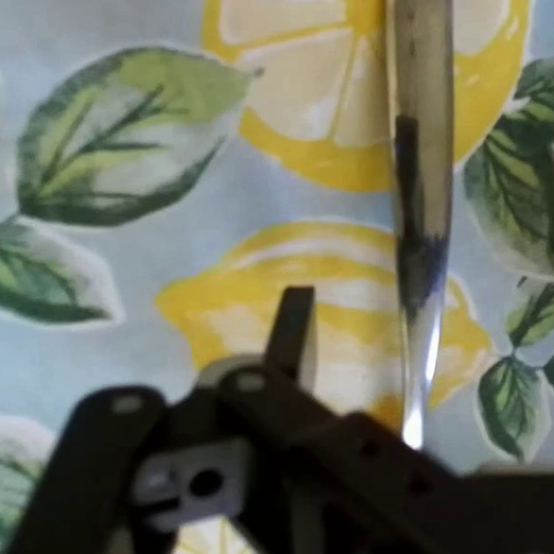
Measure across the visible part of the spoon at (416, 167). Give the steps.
Actual size ≈ 1.5 cm
Edge pixels: (393, 167), (453, 168)
Apparent size = √((453 - 393)² + (168 - 167)²) = 60 px
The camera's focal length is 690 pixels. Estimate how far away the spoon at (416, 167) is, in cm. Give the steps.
Depth = focal length × actual size / apparent size = 690 × 1.5 / 60 = 17.2 cm
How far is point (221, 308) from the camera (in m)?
0.167
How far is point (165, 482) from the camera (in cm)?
11.0
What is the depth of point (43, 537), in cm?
8.1
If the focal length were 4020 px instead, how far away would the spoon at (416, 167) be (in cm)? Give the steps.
Depth = focal length × actual size / apparent size = 4020 × 1.5 / 60 = 100.5 cm
